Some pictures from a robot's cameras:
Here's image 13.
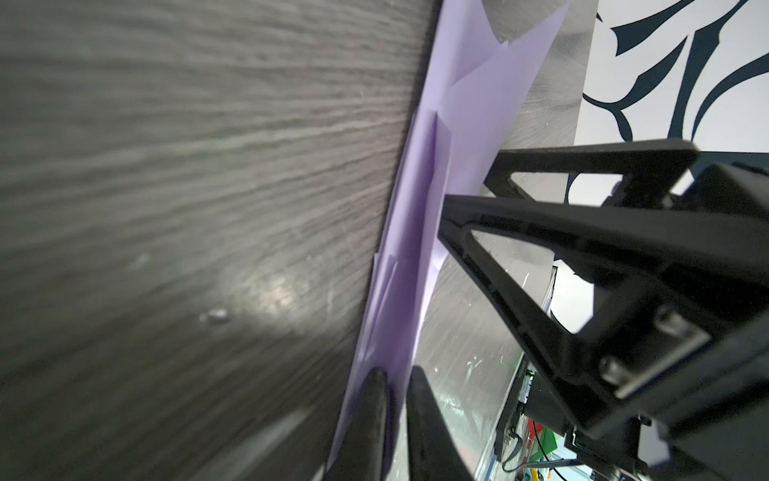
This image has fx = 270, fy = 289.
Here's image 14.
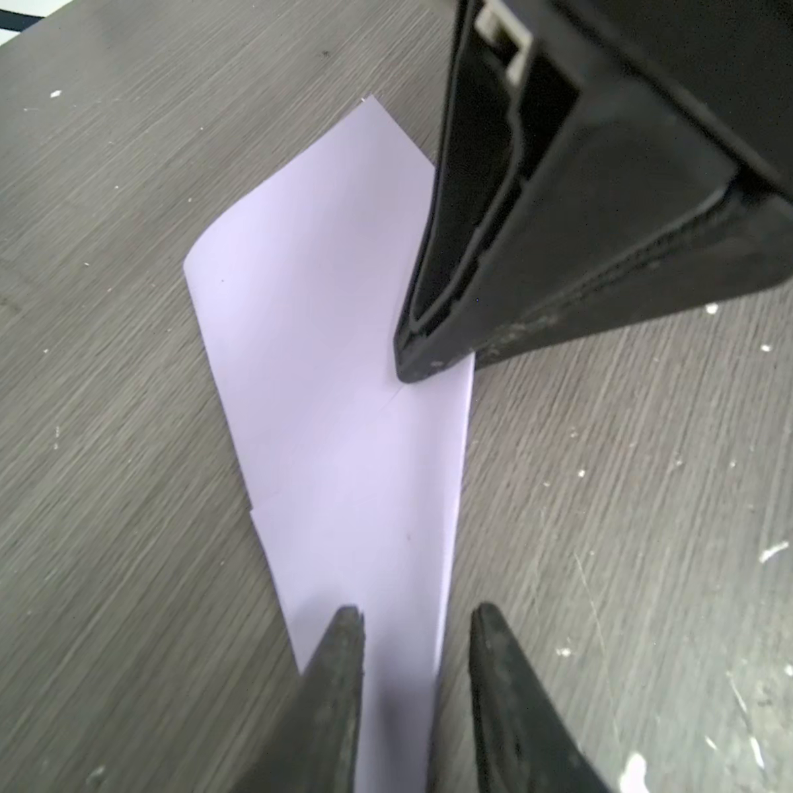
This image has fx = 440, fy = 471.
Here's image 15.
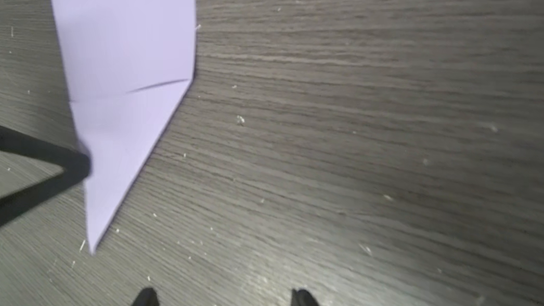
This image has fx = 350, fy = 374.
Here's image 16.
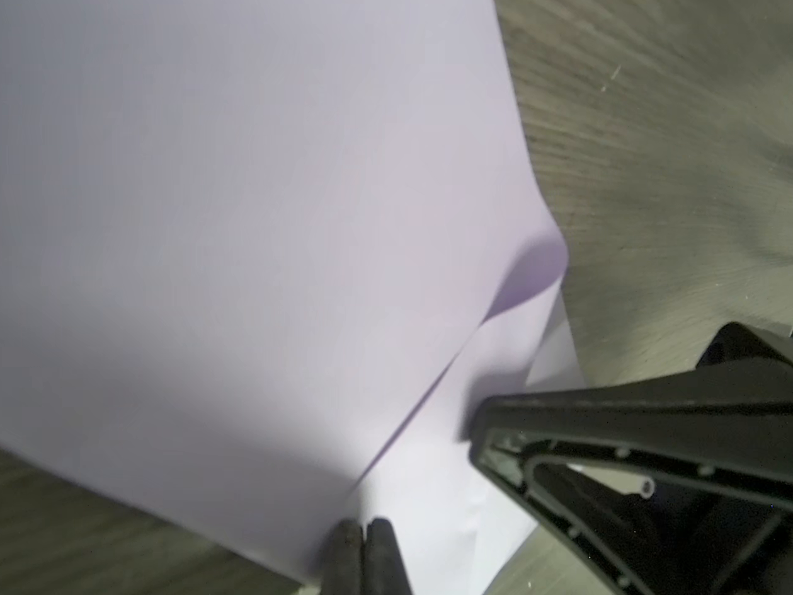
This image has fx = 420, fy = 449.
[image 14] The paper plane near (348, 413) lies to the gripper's left.
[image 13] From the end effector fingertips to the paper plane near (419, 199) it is 62 mm.
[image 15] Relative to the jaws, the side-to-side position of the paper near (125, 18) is 60 mm left.
